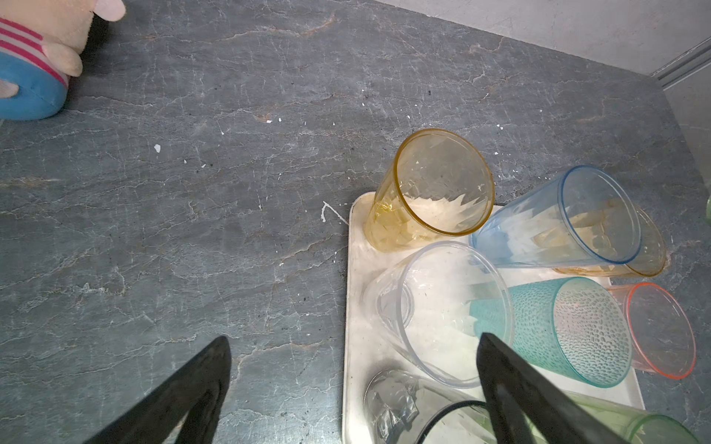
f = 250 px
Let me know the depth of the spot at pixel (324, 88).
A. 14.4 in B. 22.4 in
A
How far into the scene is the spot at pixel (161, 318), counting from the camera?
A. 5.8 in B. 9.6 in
B
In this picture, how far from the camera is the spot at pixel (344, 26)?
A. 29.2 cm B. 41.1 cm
B
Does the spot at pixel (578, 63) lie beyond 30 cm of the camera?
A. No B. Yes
B
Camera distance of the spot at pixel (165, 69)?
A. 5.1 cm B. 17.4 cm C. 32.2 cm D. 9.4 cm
C
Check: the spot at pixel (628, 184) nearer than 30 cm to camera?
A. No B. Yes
A
